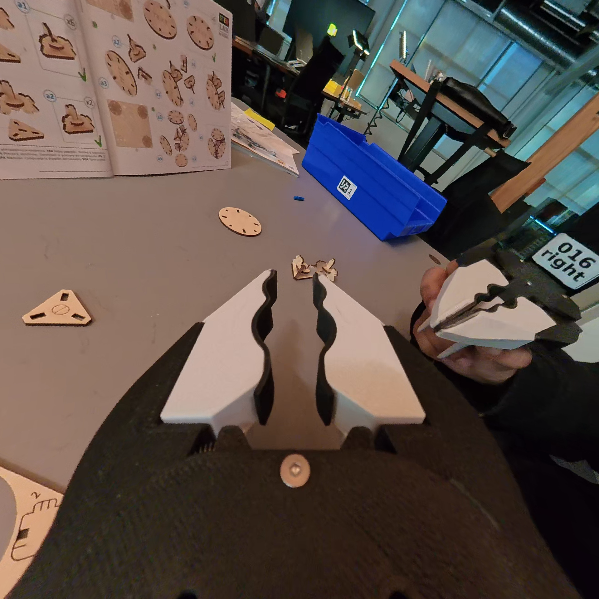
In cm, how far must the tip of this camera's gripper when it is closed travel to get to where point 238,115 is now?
62.5

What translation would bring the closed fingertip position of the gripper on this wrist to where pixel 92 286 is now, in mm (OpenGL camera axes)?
(-143, -5, -21)

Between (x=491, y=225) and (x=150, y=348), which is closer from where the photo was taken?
(x=150, y=348)

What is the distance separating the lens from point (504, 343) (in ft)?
0.48

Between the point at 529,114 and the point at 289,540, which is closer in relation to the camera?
the point at 289,540

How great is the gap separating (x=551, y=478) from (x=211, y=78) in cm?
58.3

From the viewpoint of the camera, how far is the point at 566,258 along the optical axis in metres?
0.20

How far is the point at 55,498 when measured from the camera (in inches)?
4.15

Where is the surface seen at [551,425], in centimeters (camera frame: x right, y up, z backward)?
(25.4, -12.7, -25.3)

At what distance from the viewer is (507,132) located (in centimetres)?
124.3

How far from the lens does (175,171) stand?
31.0cm

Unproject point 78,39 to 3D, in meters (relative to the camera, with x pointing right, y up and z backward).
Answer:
(-0.174, 0.205, -0.198)

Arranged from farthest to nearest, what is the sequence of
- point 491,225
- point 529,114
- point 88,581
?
point 529,114
point 491,225
point 88,581

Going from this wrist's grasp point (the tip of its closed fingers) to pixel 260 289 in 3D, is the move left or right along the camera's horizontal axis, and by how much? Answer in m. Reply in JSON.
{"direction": "left", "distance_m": 0.018}

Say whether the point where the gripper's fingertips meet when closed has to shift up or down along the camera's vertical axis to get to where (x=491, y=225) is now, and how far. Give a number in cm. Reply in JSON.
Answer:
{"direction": "up", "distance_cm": 55.5}

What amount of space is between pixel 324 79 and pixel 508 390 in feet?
8.78

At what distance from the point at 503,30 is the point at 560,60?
1.09 meters

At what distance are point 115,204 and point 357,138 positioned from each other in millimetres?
617

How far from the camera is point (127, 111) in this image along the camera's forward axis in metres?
0.24

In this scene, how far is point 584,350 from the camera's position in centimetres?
217.7

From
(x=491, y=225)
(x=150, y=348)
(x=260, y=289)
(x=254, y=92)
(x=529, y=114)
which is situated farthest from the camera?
(x=529, y=114)

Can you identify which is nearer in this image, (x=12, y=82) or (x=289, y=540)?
(x=289, y=540)

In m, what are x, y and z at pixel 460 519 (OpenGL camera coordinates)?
(0.028, -0.039, -0.044)

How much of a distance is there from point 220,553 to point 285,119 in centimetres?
264.1

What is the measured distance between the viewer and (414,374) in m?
0.07

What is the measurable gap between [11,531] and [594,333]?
338.6cm

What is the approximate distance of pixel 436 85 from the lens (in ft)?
4.17
